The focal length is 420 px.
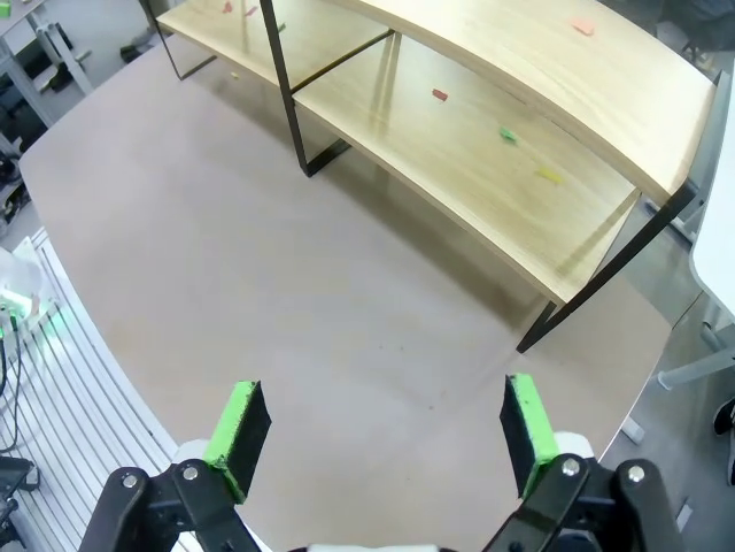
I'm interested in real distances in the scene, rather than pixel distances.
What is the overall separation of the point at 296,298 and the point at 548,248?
31.7 centimetres

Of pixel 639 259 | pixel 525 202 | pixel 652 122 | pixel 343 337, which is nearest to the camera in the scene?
pixel 652 122

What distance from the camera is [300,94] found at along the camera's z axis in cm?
46.9

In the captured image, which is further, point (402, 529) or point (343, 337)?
point (343, 337)

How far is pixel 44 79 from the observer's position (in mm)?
2057

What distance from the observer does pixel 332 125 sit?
0.448 metres

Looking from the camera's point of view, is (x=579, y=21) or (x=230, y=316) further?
(x=230, y=316)

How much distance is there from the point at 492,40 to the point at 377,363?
377 mm

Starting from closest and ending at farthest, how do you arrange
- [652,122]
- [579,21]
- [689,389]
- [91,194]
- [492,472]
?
[652,122]
[579,21]
[492,472]
[91,194]
[689,389]

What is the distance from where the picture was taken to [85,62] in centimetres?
210.7

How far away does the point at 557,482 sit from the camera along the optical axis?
0.262 feet

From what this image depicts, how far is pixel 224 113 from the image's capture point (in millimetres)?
679

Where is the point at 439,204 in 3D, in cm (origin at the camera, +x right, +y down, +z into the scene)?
(7.1, -7.9, 40.5)

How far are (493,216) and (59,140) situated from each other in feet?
2.907

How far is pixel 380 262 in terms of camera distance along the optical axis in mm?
554

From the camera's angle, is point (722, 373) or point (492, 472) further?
point (722, 373)

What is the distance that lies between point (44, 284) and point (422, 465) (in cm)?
83.1

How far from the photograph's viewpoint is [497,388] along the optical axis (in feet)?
1.583

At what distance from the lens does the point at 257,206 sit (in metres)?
0.596

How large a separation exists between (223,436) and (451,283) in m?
0.458

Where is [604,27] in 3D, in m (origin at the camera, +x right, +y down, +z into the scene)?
(0.194, -0.210, 0.255)

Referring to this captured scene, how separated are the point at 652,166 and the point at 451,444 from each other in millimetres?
373

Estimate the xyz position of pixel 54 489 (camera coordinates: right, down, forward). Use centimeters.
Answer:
(-58.9, 38.7, 55.2)
